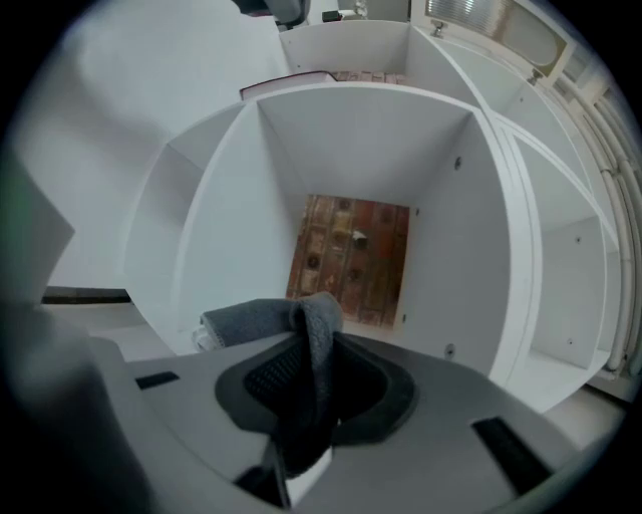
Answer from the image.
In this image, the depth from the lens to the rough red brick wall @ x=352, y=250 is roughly 15.1 inches.
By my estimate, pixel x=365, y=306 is 14.1 inches from the camera.
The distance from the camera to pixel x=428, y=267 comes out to 6.6 inches.
